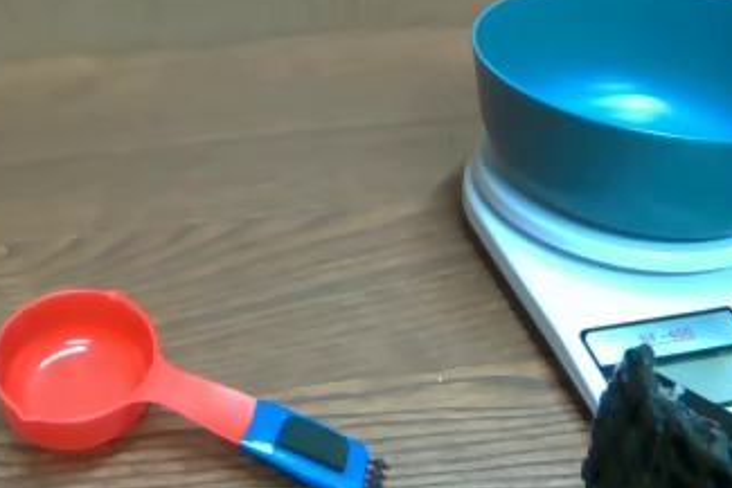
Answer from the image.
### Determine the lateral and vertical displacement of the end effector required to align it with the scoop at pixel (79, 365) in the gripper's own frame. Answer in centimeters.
Left 7.4 cm, down 14.4 cm.

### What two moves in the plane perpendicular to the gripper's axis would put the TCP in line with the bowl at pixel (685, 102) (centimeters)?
Right 22.8 cm, down 8.0 cm.

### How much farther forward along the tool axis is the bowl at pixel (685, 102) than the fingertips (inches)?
11.4 in.

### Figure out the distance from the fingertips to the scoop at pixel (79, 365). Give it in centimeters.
22.7 cm.

